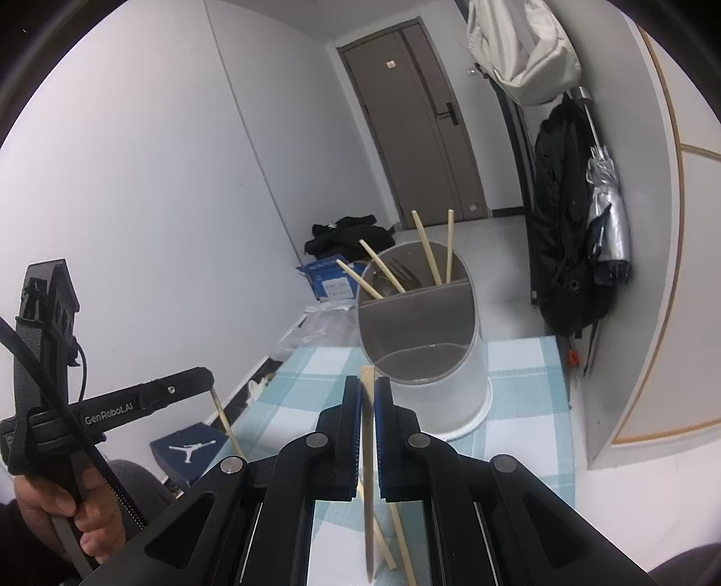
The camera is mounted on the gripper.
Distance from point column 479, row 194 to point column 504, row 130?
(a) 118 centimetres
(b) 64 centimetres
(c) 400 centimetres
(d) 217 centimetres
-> b
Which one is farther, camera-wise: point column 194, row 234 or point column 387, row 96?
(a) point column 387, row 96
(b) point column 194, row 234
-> a
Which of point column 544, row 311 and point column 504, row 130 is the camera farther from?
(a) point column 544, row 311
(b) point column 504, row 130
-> b
